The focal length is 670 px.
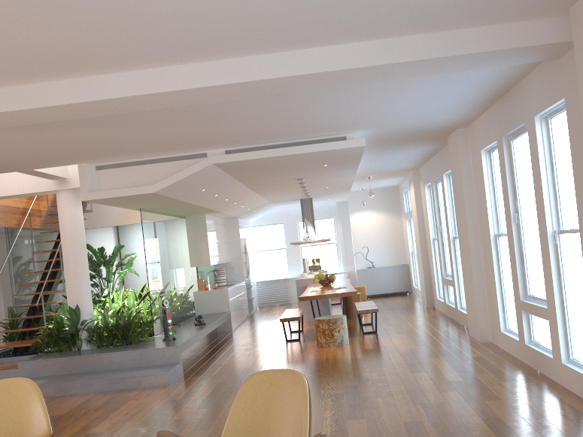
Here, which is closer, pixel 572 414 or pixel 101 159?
pixel 572 414

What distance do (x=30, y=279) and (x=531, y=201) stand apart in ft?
27.8

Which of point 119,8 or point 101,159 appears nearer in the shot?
point 119,8

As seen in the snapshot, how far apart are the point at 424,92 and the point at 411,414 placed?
9.30 ft

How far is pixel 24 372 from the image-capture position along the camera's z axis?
842cm

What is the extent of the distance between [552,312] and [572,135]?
167cm

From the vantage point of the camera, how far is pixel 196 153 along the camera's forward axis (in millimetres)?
8031

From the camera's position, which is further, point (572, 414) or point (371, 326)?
point (371, 326)

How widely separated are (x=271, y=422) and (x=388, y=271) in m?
13.1

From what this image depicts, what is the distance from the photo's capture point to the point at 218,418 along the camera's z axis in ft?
19.2

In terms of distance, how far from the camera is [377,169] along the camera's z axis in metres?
12.3

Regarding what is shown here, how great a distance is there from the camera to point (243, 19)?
397 cm

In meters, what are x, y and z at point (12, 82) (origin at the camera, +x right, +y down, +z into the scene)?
(-1.95, -0.95, 4.70)

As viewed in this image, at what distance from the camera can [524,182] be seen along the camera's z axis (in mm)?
6503

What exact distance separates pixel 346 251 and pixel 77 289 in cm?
952

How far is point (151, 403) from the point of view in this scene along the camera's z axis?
6.81 m

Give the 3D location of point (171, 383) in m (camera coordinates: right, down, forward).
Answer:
(-1.42, 1.95, 7.78)

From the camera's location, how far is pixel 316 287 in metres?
11.7

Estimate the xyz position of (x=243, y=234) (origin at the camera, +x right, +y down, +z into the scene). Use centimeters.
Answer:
(-114, 38, 1579)

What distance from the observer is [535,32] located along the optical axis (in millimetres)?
4591

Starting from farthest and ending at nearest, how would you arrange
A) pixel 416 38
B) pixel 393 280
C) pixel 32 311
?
pixel 393 280
pixel 32 311
pixel 416 38

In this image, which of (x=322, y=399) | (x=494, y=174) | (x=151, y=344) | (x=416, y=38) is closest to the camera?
(x=416, y=38)

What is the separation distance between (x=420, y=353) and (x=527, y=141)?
3020 mm
